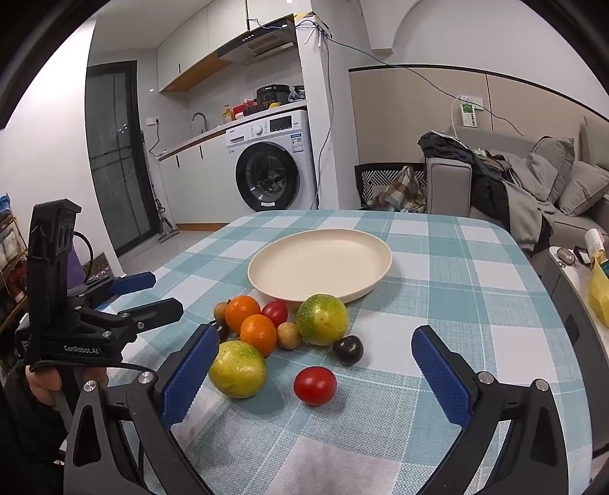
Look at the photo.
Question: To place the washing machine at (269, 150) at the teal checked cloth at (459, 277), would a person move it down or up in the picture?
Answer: down

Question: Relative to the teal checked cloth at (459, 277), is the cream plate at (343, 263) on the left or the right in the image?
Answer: left

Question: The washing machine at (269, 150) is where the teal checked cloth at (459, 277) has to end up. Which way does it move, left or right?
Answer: left

